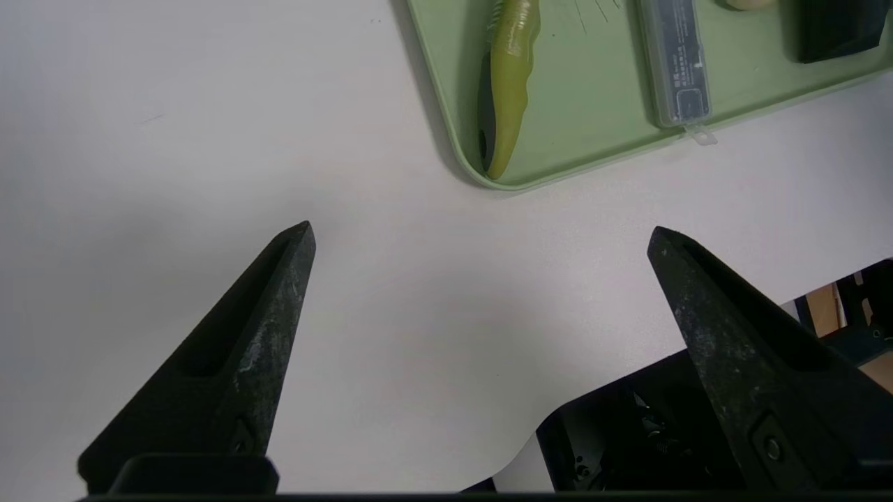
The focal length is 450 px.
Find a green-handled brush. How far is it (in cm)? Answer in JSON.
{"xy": [506, 68], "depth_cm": 24.8}
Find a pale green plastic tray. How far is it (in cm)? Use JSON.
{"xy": [587, 127], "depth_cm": 29.0}
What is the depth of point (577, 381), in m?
0.30
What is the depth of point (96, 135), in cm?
22.9
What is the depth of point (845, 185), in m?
0.34
